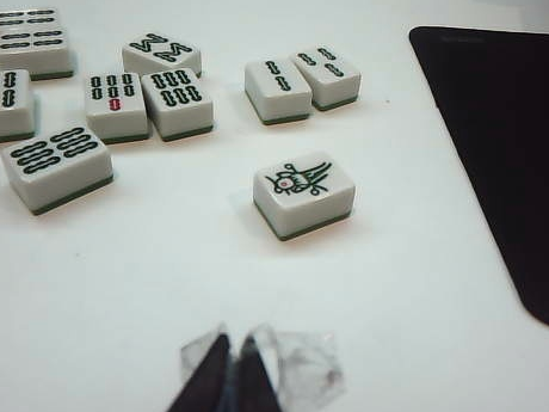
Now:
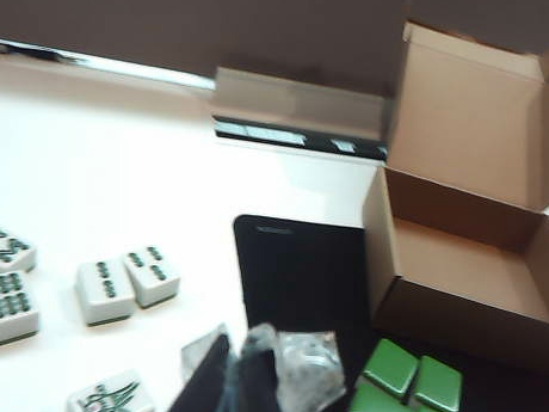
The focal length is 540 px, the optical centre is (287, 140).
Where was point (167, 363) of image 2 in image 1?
[360, 158]
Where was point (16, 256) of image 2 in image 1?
[180, 57]
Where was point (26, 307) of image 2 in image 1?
[198, 97]
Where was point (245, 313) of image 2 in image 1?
[440, 116]
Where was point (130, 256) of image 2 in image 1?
[300, 56]
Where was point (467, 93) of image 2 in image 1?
out of view
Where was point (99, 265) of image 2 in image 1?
[268, 64]
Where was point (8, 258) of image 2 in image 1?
[173, 58]
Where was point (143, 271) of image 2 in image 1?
[318, 69]
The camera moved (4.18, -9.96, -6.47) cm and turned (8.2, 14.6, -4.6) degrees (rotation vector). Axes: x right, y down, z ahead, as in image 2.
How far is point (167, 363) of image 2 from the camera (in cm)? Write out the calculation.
In image 1: (360, 158)
Lens distortion: small
Corrected for the turn = (360, 158) rotated by (-8.2, -14.6, 4.6) degrees = (217, 237)
Shift in y = 237 − 363 = -126 px
Pixels from centre = 237 − 140 = 97 px
Depth = (focal length × move down − pixels from centre × move ahead) ÷ shift = (540 × (-9.96) − 97 × (-6.47)) ÷ (-126) = (-5378.4 − (-627.59)) ÷ (-126) = -4750.81 ÷ (-126) = 37.7 cm
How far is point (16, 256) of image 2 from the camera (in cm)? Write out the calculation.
In image 1: (180, 57)
Lens distortion: small
Corrected for the turn = (180, 57) rotated by (-8.2, -14.6, 4.6) degrees = (33, 117)
Shift in y = 117 − 256 = -139 px
Pixels from centre = 117 − 140 = -23 px
Depth = (focal length × move down − pixels from centre × move ahead) ÷ shift = (540 × (-9.96) − (-23) × (-6.47)) ÷ (-139) = (-5378.4 − 148.81) ÷ (-139) = -5527.21 ÷ (-139) = 39.8 cm
